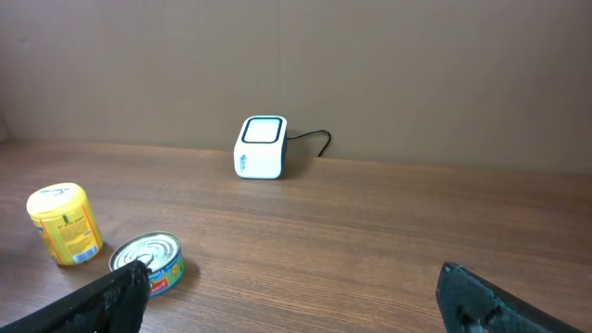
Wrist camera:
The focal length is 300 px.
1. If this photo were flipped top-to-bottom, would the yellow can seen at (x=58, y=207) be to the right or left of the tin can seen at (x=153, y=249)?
left
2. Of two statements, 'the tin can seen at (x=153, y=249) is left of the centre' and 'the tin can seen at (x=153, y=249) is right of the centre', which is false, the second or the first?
the second
